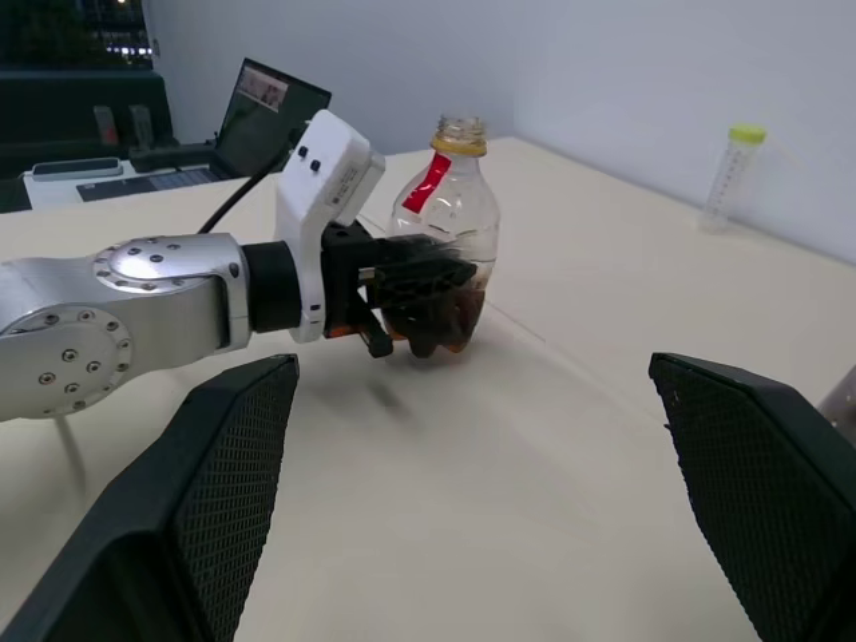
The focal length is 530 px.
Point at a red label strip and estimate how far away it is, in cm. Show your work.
Pixel: (442, 163)
Edge pixels: (410, 209), (445, 157)
Apparent span = √((445 - 410)² + (209 - 157)²) = 63 px
True span ≈ 3.8 cm
Depth = focal length × true span / apparent span = 530 × 3.8 / 63 = 32.0 cm
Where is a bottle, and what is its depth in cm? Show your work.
Pixel: (447, 203)
Edge pixels: (388, 234), (497, 239)
Apparent span = √((497 - 388)² + (239 - 234)²) = 109 px
True span ≈ 7.1 cm
Depth = focal length × true span / apparent span = 530 × 7.1 / 109 = 34.5 cm
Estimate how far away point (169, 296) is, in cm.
23.3
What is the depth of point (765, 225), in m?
0.639
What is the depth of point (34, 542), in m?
0.235
